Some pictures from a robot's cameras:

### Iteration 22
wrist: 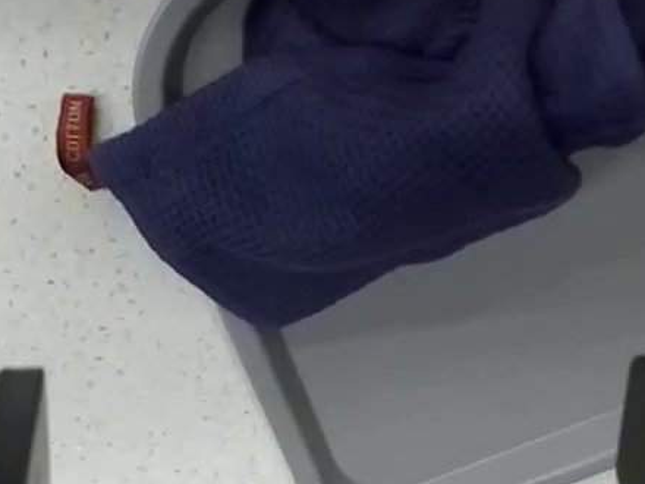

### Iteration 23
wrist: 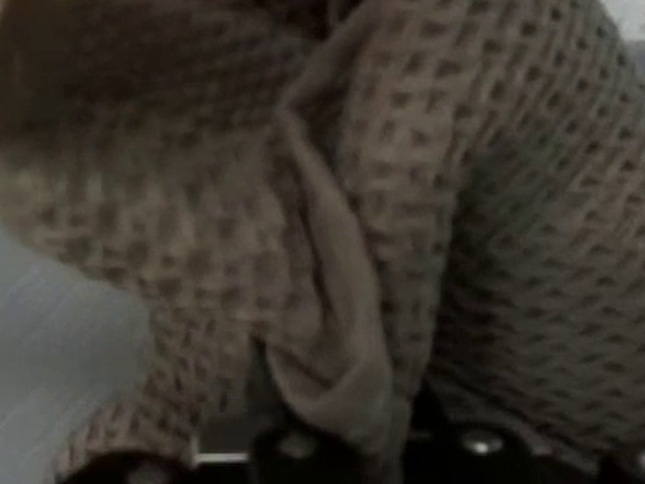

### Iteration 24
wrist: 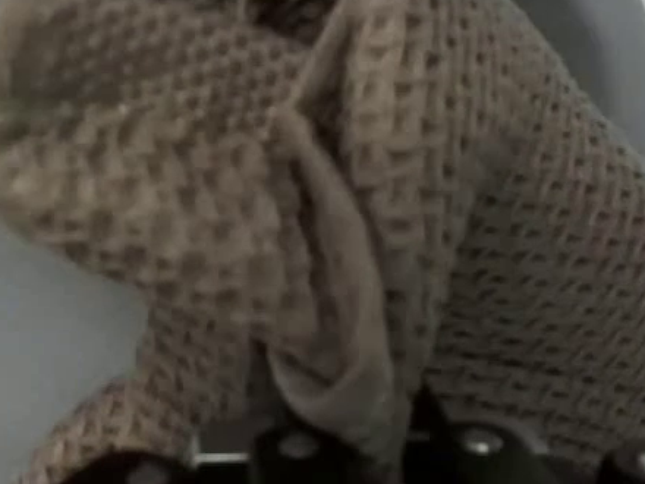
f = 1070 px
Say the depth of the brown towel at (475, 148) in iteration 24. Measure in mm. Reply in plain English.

The brown towel at (475, 148) in iteration 24 sits about 140 mm away.

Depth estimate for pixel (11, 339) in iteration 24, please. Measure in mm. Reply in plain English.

About 248 mm from the camera.

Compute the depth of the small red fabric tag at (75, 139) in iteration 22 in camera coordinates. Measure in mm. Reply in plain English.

That's 397 mm.

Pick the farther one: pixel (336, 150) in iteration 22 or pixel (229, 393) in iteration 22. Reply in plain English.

I'd go with pixel (229, 393) in iteration 22.

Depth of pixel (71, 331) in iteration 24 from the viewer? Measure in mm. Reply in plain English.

250 mm from the camera.

